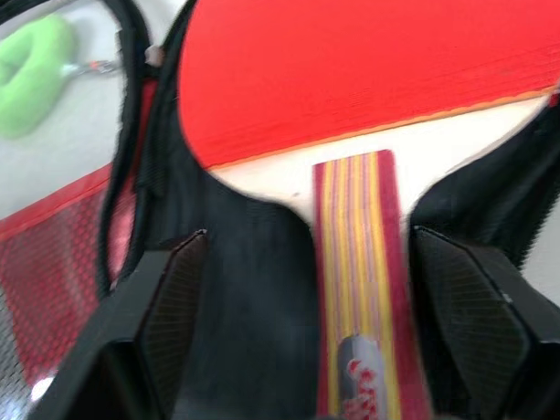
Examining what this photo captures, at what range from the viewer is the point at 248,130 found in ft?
0.42

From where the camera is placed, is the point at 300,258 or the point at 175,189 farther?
the point at 175,189

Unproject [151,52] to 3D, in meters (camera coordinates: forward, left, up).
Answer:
(0.175, 0.063, 0.078)

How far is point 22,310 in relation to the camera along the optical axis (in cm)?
15.6

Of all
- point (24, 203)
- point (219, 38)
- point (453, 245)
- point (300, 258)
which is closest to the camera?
point (453, 245)

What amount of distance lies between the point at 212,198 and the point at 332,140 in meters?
0.05

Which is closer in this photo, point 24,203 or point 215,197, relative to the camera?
point 215,197

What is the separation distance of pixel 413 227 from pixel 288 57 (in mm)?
73

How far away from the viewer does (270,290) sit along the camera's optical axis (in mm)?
109

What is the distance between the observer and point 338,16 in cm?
12.1

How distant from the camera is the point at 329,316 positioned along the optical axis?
10.0cm

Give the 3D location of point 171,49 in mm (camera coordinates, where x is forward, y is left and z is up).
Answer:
(171, 52, 77)

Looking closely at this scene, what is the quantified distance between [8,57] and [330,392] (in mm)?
252

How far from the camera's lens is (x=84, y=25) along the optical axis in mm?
205

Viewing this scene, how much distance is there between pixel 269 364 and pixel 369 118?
79 millimetres

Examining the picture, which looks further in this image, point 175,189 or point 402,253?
point 175,189

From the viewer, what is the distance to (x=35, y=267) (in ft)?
0.53

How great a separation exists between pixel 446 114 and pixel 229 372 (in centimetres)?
10.1

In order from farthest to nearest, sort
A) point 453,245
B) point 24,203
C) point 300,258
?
point 24,203 > point 300,258 > point 453,245

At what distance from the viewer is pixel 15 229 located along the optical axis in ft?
0.56

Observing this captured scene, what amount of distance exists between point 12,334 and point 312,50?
172 mm

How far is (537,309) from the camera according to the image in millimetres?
64

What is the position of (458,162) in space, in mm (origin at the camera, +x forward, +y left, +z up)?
(103, -51, 14)
